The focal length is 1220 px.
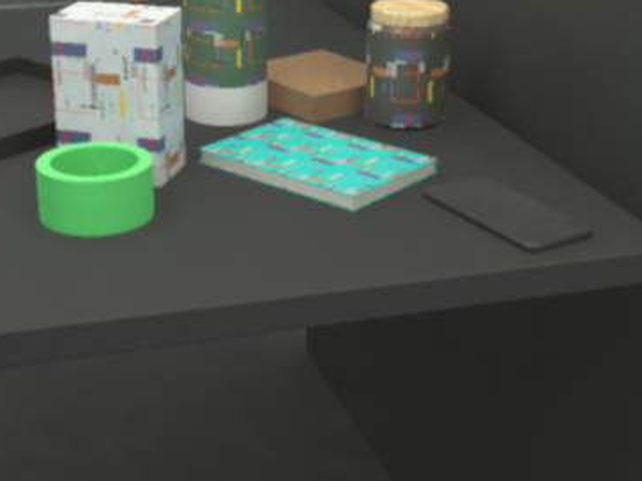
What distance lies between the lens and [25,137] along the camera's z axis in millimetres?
1172

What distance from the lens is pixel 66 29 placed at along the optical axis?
105.9 centimetres

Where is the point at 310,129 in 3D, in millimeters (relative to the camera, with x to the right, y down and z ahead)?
(-11, -110, 1211)

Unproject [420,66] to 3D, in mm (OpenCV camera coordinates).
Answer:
(99, -175, 1222)

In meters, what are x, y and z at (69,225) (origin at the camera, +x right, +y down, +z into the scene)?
(-0.207, -0.012, 0.993)

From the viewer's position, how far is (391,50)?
1.22 meters

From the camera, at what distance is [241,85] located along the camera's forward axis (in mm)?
1251

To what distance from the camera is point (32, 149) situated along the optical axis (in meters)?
1.18

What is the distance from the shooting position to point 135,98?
1068 mm

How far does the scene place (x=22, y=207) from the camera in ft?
3.44

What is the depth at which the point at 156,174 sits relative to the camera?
43.02 inches

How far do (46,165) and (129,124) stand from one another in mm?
101

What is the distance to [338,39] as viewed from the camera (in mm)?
1597
